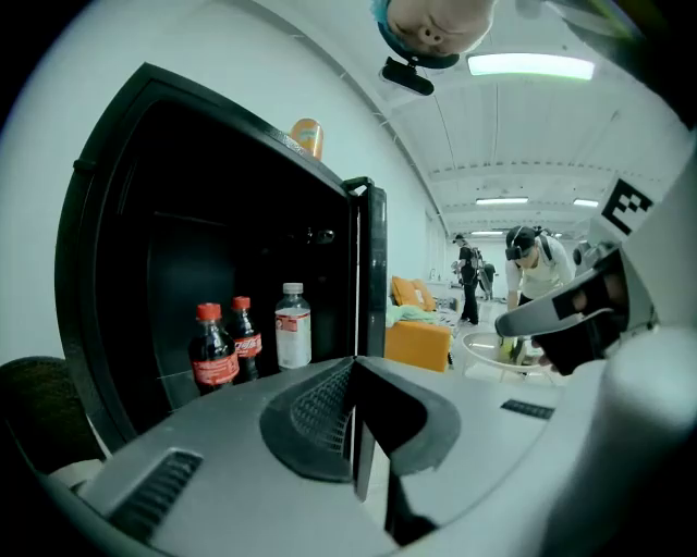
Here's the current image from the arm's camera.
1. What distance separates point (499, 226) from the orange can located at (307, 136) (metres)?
6.223 meters.
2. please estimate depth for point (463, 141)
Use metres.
1.721 meters.
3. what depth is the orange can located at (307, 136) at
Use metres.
0.228 meters.
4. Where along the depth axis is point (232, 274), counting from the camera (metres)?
0.384 meters.
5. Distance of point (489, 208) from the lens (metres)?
3.351 meters.
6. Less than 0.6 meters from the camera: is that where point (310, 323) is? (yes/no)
Yes.
